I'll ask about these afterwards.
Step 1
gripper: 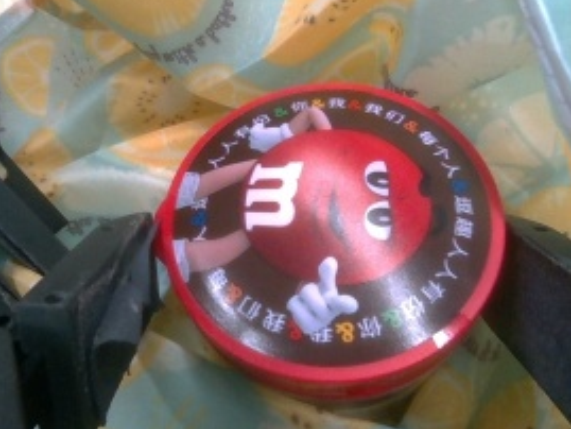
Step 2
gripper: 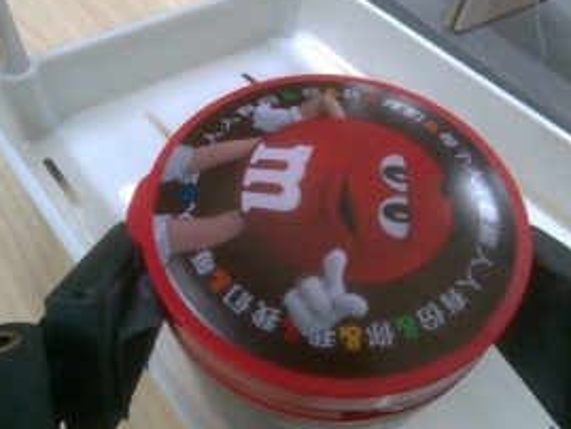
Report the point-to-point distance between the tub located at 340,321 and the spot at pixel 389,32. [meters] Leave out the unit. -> 0.230
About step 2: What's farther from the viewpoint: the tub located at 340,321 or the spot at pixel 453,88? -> spot at pixel 453,88
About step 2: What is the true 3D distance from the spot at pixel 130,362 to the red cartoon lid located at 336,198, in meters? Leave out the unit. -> 0.044
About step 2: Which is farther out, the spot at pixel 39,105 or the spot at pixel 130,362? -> spot at pixel 39,105
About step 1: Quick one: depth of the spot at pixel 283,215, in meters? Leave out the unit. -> 0.076
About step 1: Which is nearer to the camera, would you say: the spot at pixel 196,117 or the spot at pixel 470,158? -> spot at pixel 470,158
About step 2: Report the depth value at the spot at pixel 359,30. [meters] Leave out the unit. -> 0.272
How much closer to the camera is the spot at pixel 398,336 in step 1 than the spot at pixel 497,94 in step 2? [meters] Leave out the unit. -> 0.158
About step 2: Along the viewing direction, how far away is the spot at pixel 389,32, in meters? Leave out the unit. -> 0.259
